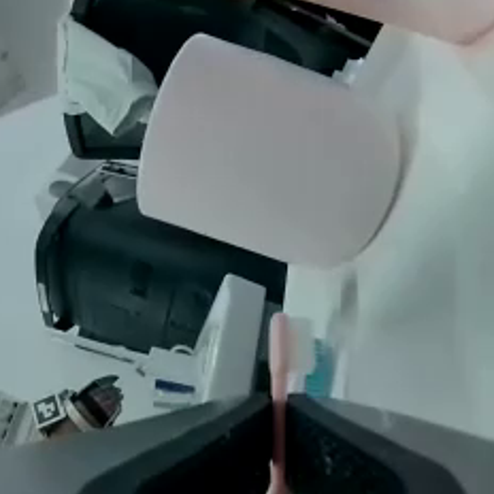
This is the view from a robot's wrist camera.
gripper opening for the cup seen at x=260, y=154 (metres):
0.09
